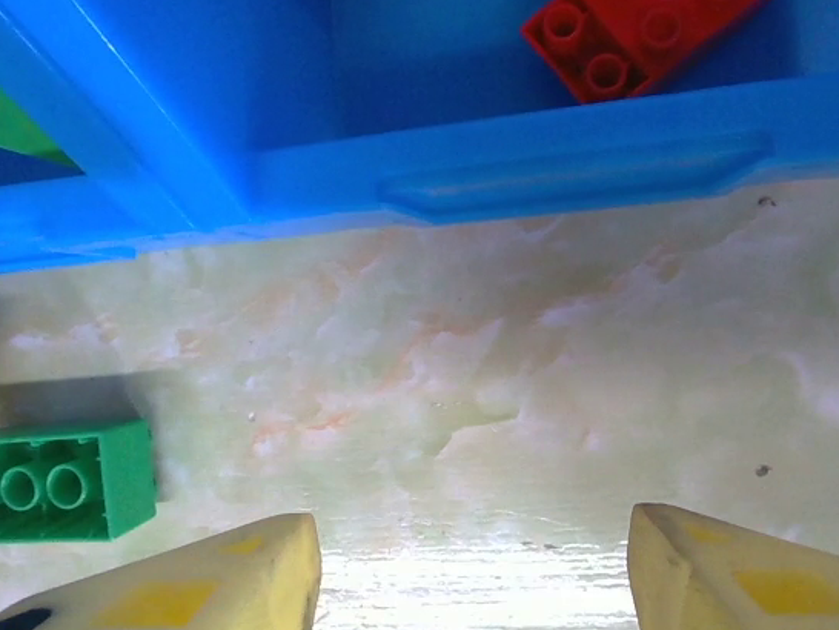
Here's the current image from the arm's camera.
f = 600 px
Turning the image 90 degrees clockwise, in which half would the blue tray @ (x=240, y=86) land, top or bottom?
top
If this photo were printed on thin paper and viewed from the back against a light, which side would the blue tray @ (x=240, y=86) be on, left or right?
right
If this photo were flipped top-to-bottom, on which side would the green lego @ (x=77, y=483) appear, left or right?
left
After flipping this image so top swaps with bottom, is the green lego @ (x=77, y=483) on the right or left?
left
